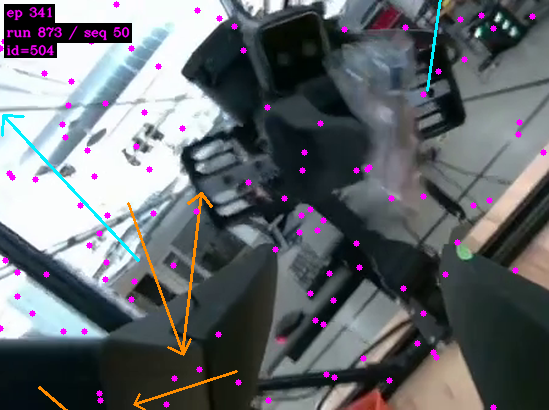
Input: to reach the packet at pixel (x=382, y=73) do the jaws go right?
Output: Yes
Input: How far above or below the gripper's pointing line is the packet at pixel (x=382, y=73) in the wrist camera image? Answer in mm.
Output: 45 up
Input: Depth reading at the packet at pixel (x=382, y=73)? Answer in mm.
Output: 157
